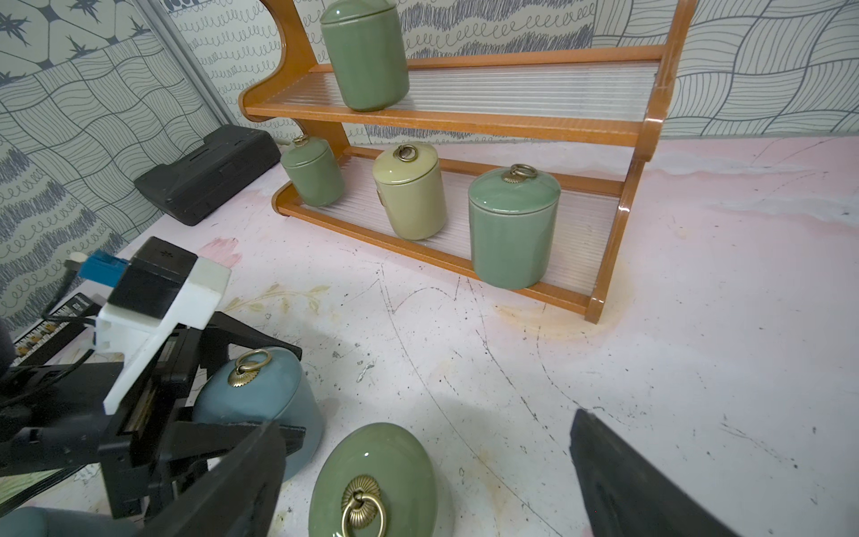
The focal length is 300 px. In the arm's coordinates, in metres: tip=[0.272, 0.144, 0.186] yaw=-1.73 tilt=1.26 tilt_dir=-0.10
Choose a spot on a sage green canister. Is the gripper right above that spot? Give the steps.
Sage green canister: pixel (376, 464)
Where the gripper would land: (474, 521)
Gap right in the picture ≈ -0.046 m
Gap up in the picture ≈ 0.015 m
Picture right, in the arm's axes = (cos(yaw), sin(yaw)) = (cos(-1.73), sin(-1.73)) = (-0.159, -0.987)
Picture up, in the arm's axes = (-sin(yaw), cos(yaw)) = (0.987, -0.159)
Move = gap right × picture right + gap up × picture up = -0.046 × (-0.159, -0.987) + 0.015 × (0.987, -0.159) = (0.022, 0.043) m
New position = tip + move = (0.272, 0.144) + (0.022, 0.043) = (0.294, 0.187) m
Length of the move = √(0.022² + 0.043²) = 0.048 m
Lined up (within 0.02 m)? 0.048 ≥ 0.02, so no
